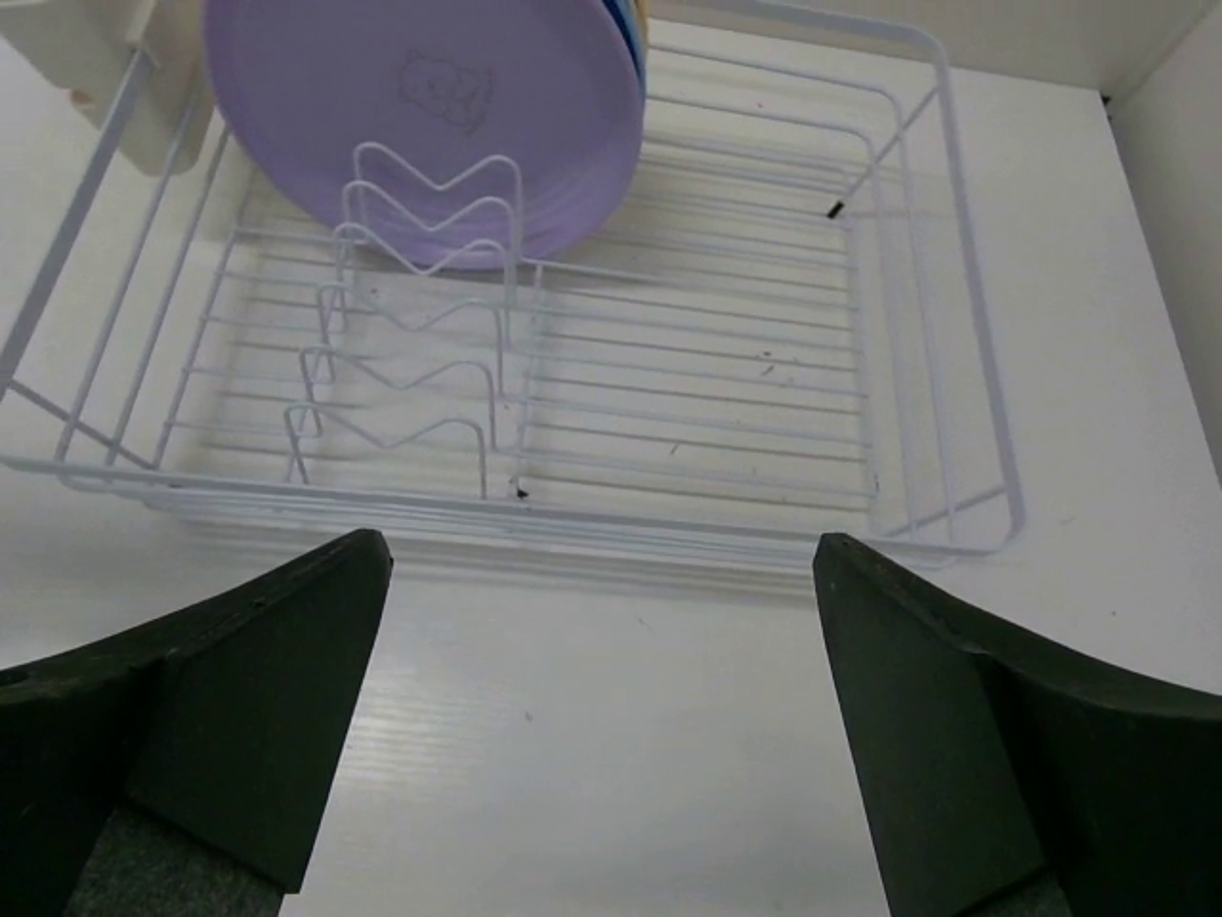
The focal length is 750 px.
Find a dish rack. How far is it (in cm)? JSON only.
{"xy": [753, 371], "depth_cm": 44.8}
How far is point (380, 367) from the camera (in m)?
0.414
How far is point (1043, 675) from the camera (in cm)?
7.6
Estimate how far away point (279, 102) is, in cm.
34.5
